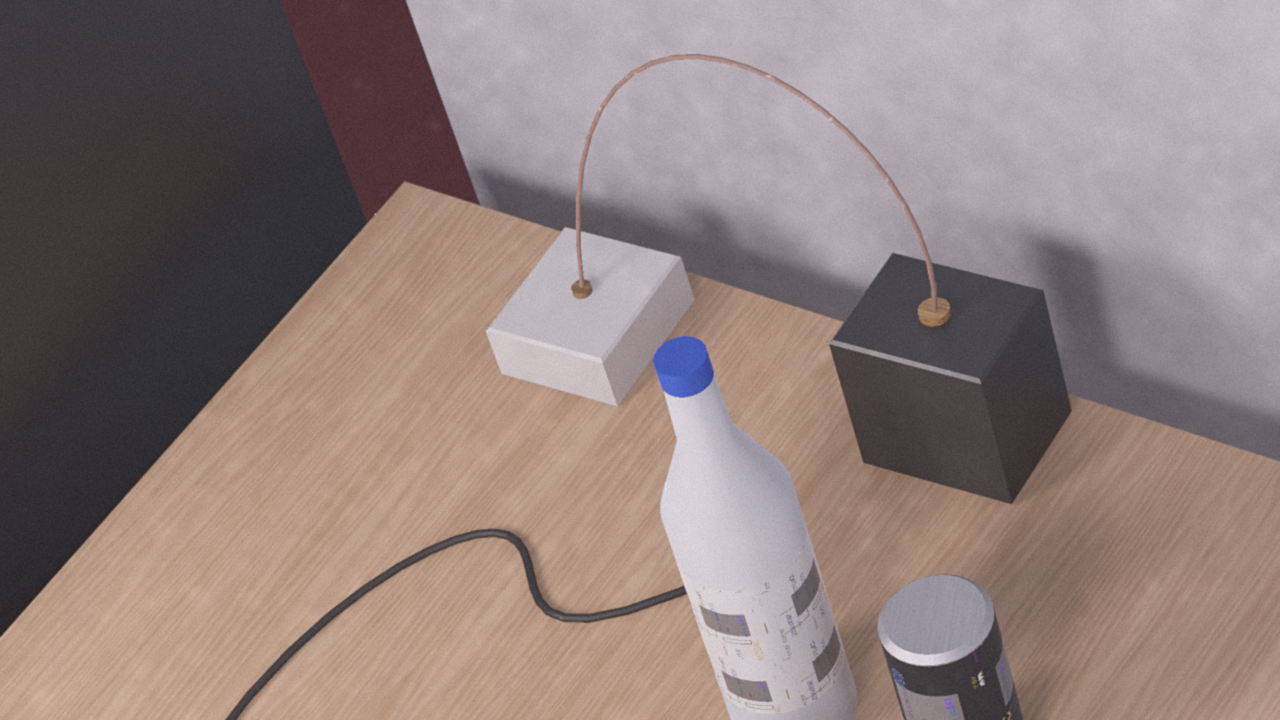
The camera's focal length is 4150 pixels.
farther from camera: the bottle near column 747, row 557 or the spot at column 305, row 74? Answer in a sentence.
It's the spot at column 305, row 74.
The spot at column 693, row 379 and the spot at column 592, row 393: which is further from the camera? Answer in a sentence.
The more distant is the spot at column 592, row 393.
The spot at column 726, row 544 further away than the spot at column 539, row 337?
No.
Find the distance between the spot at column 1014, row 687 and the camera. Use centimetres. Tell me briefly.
About 235 centimeters.
